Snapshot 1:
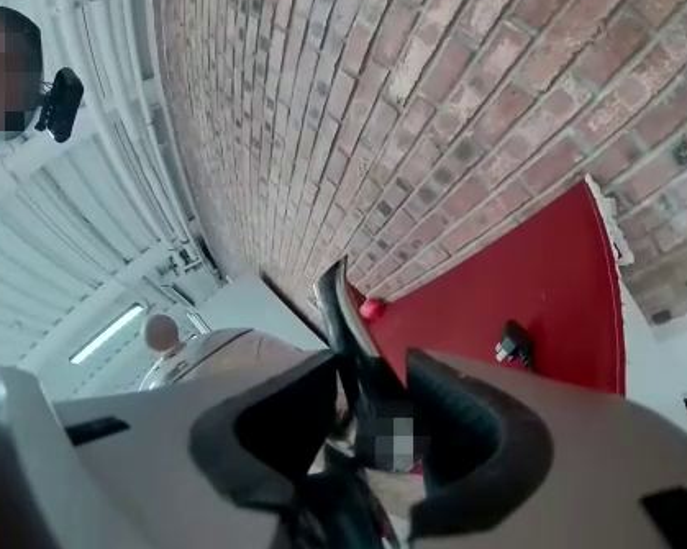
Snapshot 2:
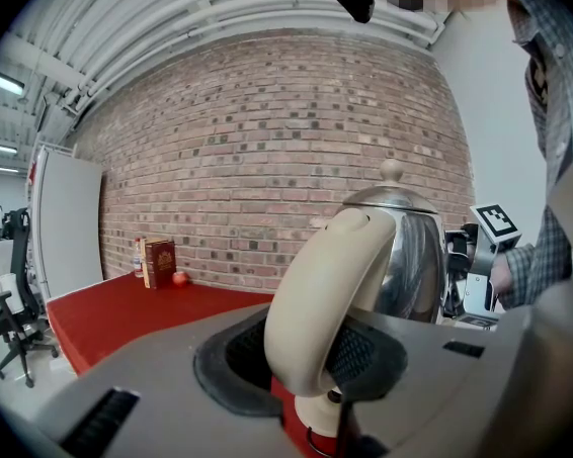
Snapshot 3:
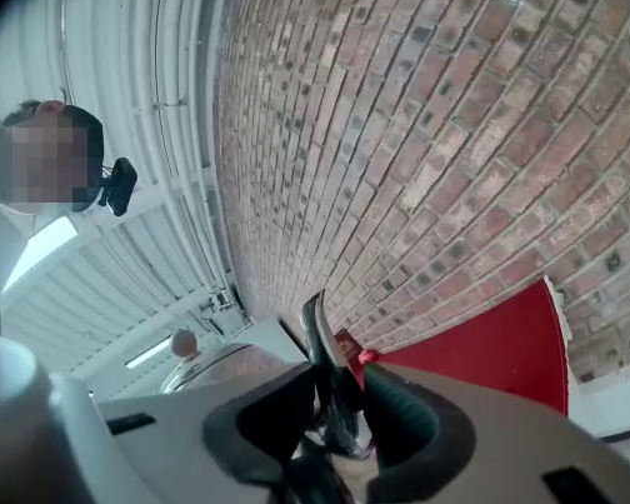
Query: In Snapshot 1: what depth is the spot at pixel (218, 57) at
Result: 60.8cm
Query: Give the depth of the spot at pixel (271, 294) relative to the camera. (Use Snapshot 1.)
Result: 174.6cm
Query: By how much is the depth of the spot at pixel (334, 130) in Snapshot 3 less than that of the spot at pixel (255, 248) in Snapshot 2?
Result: 17.2cm
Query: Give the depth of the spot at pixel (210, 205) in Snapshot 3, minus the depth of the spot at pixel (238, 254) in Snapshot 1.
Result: -37.4cm
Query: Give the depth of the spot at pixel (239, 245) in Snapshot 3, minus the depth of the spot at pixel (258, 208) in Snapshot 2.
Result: 109.6cm
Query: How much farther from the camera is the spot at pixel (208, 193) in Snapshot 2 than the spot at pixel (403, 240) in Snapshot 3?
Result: 20.7cm
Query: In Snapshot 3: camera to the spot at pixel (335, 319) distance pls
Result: 96.5cm
